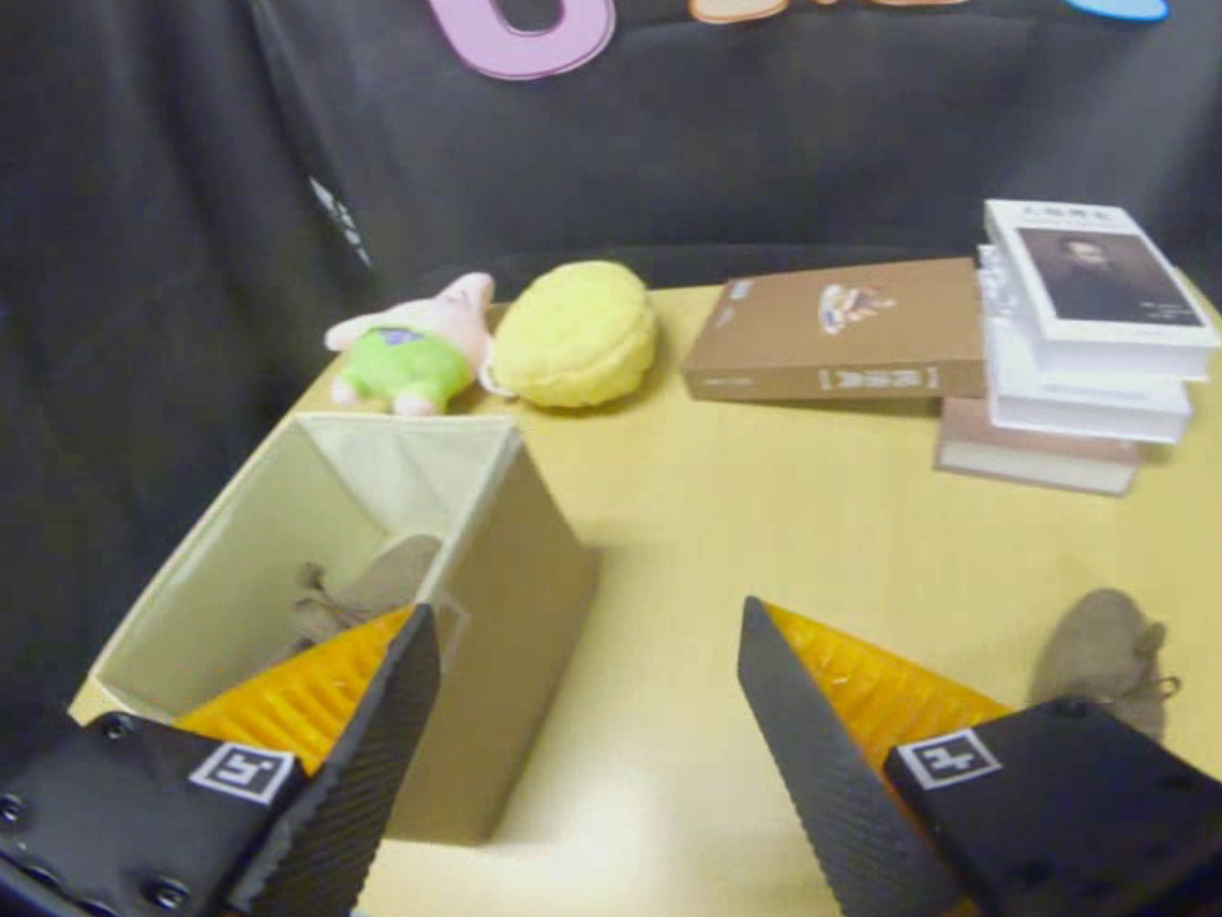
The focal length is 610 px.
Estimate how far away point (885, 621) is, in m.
0.33
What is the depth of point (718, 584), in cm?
39.4
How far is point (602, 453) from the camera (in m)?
0.53
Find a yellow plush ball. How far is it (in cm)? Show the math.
Pixel: (574, 334)
Opposite edges: (496, 334), (654, 334)
Size in the image = 654 − 496 = 158 px
Real size ≈ 15.1 cm
Distance = focal length × real size / size in the image = 610 × 15.1 / 158 = 58.3 cm
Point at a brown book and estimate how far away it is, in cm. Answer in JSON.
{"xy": [841, 334], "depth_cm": 49.5}
